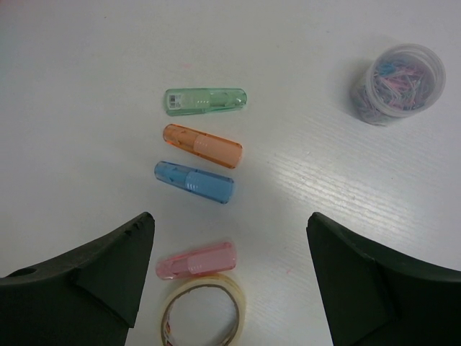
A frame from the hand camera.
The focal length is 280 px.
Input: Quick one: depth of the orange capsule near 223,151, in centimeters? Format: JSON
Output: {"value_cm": 28.2}
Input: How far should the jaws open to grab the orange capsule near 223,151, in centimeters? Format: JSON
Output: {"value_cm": 2.3}
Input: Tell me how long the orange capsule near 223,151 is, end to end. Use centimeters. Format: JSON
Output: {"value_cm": 8.3}
